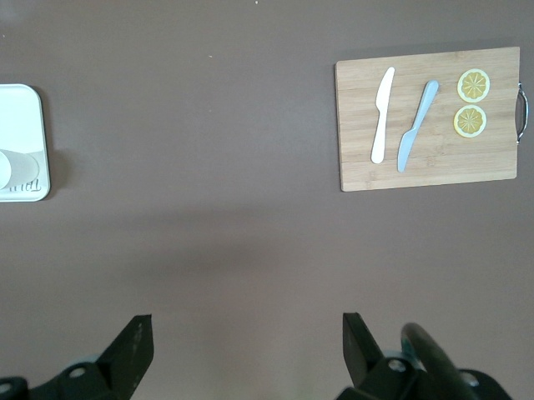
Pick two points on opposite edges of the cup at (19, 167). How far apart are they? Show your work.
True size ≈ 6.0 cm
Edge pixels: (19, 152), (19, 184)
Apparent size = 184 − 152 = 32 px
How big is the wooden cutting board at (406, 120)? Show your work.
True size ≈ 32.9 cm
Edge pixels: (338, 126), (515, 112)
Apparent size = √((515 − 338)² + (126 − 112)²) = 178 px
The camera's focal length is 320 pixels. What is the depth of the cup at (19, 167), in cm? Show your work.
Distance from the camera = focal length × true size / apparent size = 320 × 6.0 / 32 = 60.0 cm
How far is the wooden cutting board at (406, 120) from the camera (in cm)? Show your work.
Distance from the camera = focal length × true size / apparent size = 320 × 32.9 / 178 = 59.1 cm
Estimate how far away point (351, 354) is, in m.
0.134
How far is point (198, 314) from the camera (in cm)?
65.8
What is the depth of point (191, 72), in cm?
59.9
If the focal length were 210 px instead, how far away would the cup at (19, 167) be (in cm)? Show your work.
Distance from the camera = focal length × true size / apparent size = 210 × 6.0 / 32 = 39.4 cm
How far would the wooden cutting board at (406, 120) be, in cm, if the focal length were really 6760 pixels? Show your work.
Distance from the camera = focal length × true size / apparent size = 6760 × 32.9 / 178 = 1249.5 cm
